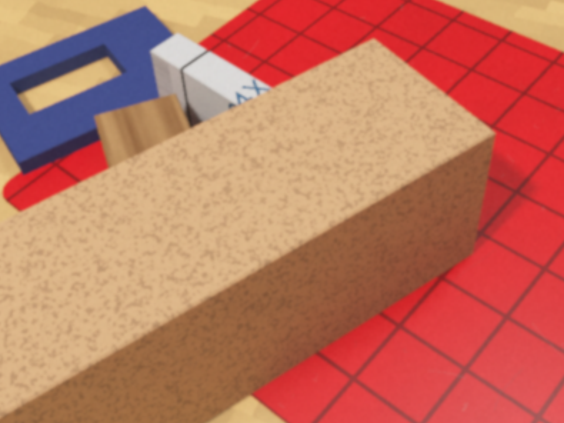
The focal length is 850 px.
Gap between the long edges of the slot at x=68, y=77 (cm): 2.9
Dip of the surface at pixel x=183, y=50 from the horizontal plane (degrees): 0
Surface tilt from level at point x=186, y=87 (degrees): 90
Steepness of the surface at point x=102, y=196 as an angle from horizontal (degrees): 0
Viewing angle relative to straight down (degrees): 40
